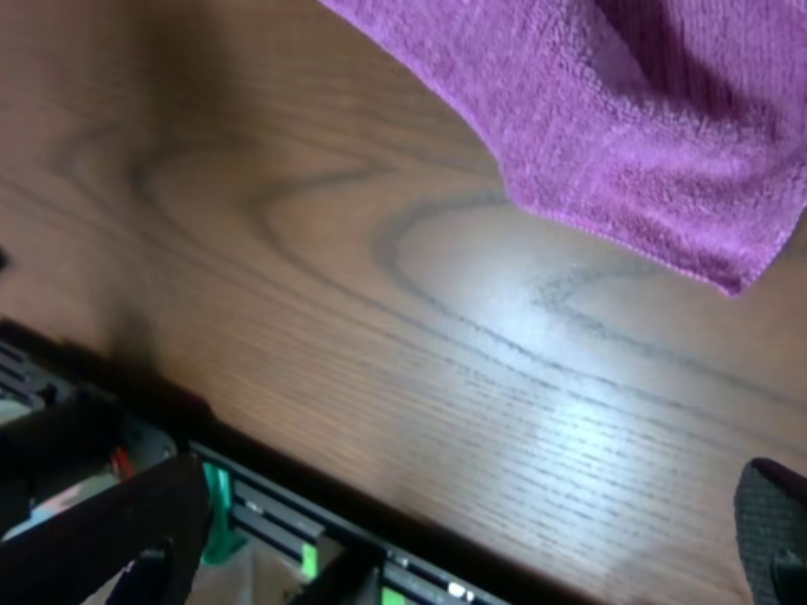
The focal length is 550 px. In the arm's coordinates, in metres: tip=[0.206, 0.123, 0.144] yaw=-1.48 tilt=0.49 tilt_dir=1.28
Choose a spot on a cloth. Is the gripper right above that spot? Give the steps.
Cloth: at (656, 110)
Where the gripper would land: (633, 300)
Gap right in the picture ≈ 0.008 m
Gap up in the picture ≈ 0.074 m
Picture right, in the arm's axes = (cos(yaw), sin(yaw)) = (cos(-1.48), sin(-1.48)) = (0.091, -0.996)
Picture up, in the arm's axes = (-sin(yaw), cos(yaw)) = (0.996, 0.091)
Move = gap right × picture right + gap up × picture up = 0.008 × (0.091, -0.996) + 0.074 × (0.996, 0.091) = (0.074, -0.001) m
Goal = tip + move = (0.206, 0.123) + (0.074, -0.001) = (0.280, 0.122) m
Length of the move = √(0.074² + (-0.001)²) = 0.074 m
Lined up (within 0.02 m)? 0.074 ≥ 0.02, so no
